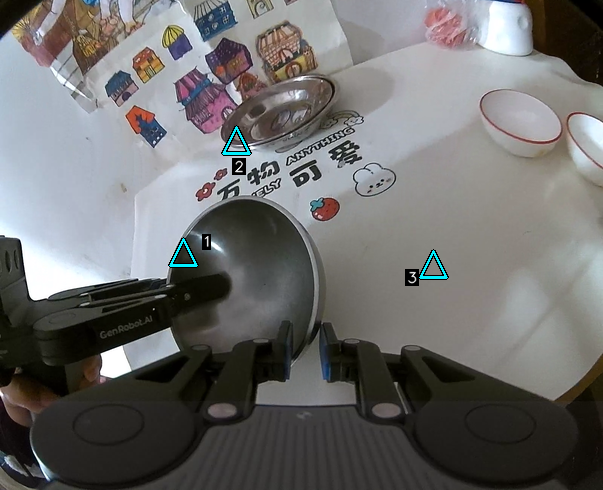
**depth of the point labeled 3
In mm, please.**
roughly 190mm

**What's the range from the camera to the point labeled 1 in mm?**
roughly 174mm

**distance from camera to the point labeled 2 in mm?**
roughly 327mm

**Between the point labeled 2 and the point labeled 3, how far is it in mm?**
roughly 277mm

